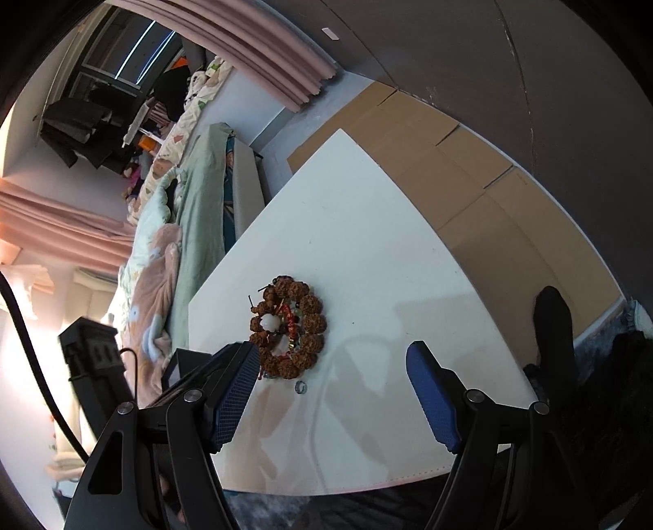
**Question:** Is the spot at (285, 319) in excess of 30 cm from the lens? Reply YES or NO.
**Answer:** NO

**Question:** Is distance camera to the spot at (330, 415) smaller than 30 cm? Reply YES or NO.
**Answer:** YES

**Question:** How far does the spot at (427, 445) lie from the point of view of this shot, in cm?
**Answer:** 12.9

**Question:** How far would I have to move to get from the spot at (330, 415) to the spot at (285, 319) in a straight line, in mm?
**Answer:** 97

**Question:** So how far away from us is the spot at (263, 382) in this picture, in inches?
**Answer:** 10.0

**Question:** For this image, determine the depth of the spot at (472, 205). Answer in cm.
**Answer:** 57.6

